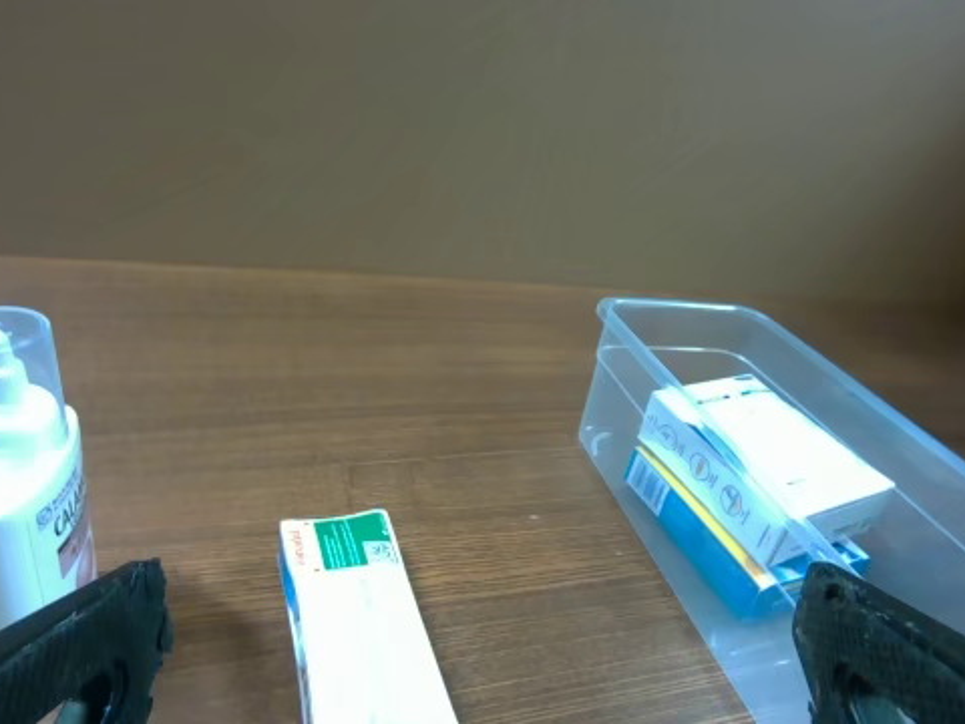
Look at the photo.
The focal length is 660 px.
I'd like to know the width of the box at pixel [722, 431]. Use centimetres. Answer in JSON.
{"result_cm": 12}
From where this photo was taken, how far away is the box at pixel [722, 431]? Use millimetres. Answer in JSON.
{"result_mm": 321}
